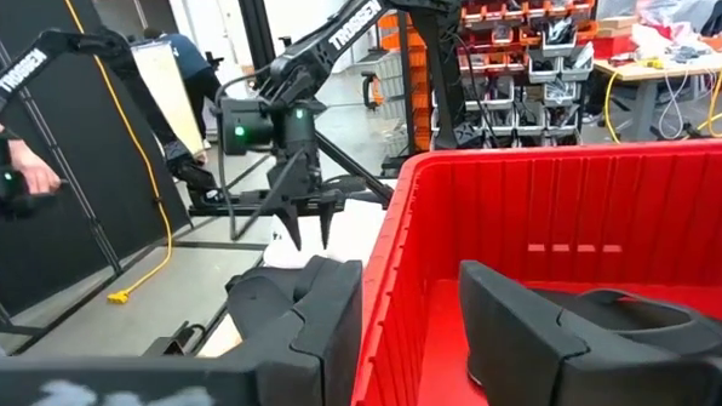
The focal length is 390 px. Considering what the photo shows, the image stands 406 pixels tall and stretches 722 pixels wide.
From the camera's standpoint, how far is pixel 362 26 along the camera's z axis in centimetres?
56.8

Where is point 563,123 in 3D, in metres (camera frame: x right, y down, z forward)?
(1.143, -0.450, 2.167)

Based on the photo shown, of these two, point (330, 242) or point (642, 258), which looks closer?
point (642, 258)

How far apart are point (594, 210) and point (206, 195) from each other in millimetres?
780

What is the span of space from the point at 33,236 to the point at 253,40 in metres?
2.11

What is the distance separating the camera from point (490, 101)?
7.262ft

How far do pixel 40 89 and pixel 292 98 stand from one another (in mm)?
2110

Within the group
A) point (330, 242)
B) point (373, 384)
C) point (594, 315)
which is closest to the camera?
point (373, 384)

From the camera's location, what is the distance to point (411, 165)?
0.47 metres

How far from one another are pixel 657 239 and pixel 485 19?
72.60 inches

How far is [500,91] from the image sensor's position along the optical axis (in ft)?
7.23

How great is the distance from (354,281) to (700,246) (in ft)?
1.89

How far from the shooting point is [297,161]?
1.703ft

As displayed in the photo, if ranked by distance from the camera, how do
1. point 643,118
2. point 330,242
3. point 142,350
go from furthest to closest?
point 643,118, point 142,350, point 330,242

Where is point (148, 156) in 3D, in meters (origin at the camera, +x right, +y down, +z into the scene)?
(-1.327, -0.287, 2.469)

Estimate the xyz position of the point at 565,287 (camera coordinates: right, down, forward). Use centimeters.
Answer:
(28.6, 11.9, 53.7)

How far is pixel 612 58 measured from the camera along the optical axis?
2.21m

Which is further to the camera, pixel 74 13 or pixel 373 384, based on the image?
pixel 74 13

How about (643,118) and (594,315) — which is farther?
(643,118)

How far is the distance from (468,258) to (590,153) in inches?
8.37

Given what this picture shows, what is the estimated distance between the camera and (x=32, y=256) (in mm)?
2082

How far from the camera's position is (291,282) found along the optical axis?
23.59 inches

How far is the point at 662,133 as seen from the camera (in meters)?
2.55
